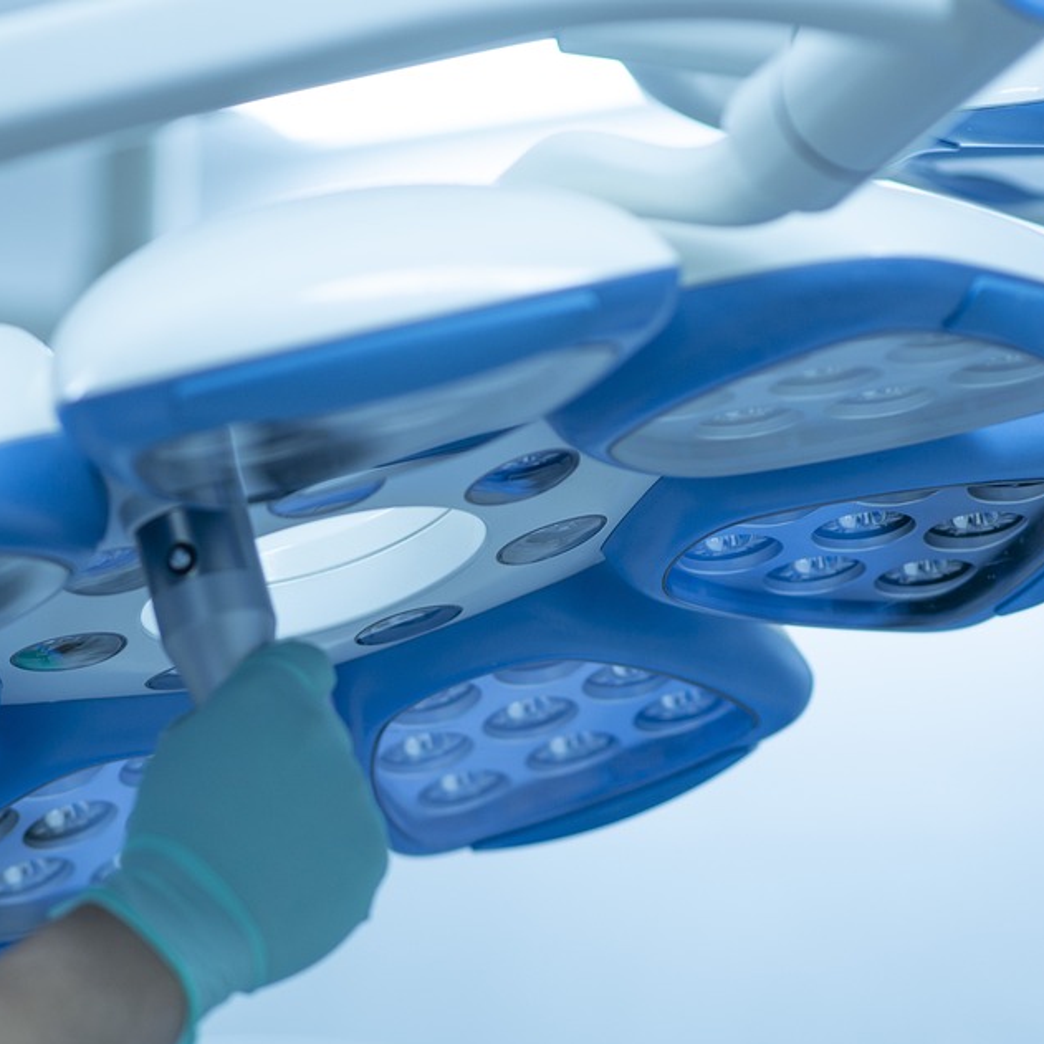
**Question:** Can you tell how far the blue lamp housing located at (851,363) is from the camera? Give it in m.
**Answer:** approx. 1.071 m

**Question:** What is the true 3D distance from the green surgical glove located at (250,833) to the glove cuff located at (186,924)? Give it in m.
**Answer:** approx. 0.044 m

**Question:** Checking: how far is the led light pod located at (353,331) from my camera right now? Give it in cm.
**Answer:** approx. 97.8 cm

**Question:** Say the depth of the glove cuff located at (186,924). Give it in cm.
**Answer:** approx. 117.6 cm

